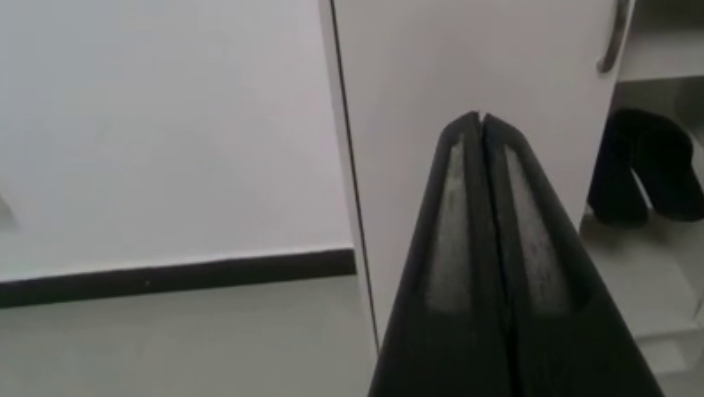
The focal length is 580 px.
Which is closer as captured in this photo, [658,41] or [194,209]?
[658,41]

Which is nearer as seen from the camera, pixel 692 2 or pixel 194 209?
pixel 692 2

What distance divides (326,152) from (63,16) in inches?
15.26

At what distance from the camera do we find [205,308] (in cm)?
113.4

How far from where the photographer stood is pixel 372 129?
1.734ft

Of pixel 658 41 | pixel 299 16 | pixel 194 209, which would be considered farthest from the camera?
pixel 194 209

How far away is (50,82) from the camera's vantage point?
0.84 m

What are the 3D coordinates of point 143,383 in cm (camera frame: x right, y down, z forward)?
(-34.4, 30.8, 105.9)

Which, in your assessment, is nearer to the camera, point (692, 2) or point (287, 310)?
point (692, 2)

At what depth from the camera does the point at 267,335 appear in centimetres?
108.3

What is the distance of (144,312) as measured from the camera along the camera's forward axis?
3.756ft

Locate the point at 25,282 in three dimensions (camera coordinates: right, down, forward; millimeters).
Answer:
(-568, 144, 1129)

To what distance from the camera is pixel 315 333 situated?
1.07 m

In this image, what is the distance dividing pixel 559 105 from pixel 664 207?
304 millimetres

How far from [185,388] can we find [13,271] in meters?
0.37

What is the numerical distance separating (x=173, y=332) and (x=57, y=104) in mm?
452

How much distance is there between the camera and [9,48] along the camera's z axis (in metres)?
0.80

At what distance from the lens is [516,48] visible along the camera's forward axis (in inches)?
18.65

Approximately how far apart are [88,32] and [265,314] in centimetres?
56.2

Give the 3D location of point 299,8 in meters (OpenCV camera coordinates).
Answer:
(-0.066, -0.246, 0.754)

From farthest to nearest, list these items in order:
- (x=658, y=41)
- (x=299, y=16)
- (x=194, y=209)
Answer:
(x=194, y=209) > (x=299, y=16) > (x=658, y=41)

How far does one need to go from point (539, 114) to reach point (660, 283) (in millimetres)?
535

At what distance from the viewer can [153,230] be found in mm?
1050
